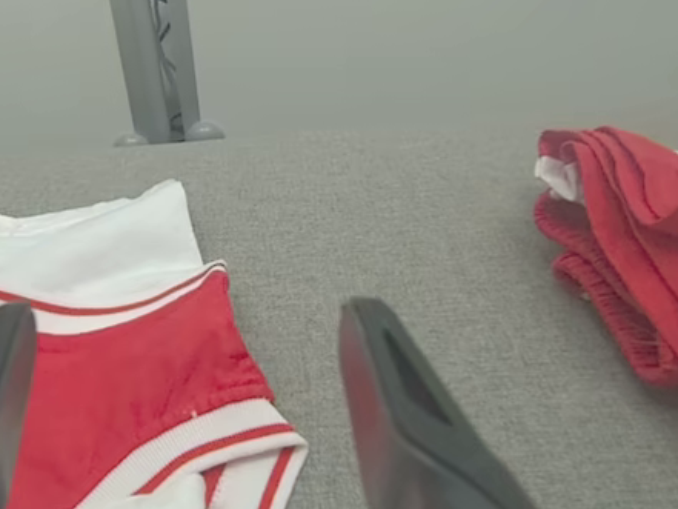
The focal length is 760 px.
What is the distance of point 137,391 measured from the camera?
23.8 cm

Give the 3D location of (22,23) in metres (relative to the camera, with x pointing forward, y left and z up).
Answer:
(0.657, 0.291, 0.214)

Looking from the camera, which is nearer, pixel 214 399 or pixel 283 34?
pixel 214 399

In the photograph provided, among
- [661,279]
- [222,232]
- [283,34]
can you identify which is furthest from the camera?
[283,34]

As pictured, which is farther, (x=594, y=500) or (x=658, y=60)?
(x=658, y=60)

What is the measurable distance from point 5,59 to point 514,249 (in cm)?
54.4

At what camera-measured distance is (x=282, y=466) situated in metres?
0.232

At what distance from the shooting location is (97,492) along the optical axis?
21.5 cm

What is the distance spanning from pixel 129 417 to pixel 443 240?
0.530ft

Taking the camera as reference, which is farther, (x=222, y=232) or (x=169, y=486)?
(x=222, y=232)

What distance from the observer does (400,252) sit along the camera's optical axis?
329 mm

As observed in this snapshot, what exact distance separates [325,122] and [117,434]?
56.0cm

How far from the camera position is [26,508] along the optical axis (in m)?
0.213

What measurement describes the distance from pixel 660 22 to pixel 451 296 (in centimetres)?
54.7

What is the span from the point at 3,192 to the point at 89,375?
0.174m

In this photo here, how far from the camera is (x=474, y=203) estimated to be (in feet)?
1.195

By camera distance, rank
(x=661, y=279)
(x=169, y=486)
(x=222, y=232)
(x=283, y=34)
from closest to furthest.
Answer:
(x=169, y=486) < (x=661, y=279) < (x=222, y=232) < (x=283, y=34)

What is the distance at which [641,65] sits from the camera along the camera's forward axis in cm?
76.4

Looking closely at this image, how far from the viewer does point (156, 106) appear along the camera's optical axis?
2.381 feet

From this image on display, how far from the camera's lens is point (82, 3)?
65.7 centimetres

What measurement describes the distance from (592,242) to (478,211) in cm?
7.2

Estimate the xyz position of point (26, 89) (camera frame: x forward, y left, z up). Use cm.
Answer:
(69.1, 30.1, 16.0)

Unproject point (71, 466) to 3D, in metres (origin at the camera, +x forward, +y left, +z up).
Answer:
(0.224, 0.083, -0.066)
